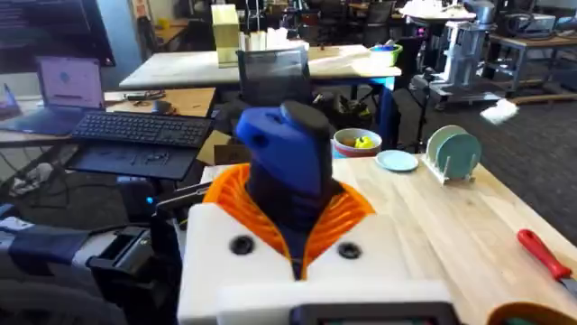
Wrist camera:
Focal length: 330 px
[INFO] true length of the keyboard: 17.2 in.
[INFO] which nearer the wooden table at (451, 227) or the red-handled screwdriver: The red-handled screwdriver.
